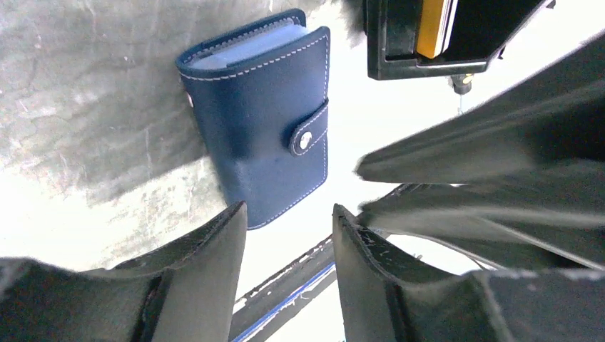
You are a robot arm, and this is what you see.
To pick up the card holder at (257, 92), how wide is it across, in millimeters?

67 mm

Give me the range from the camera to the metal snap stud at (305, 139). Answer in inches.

6.5 in

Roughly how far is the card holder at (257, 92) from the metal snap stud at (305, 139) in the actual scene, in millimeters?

44 mm

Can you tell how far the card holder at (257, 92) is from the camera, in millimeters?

130 mm

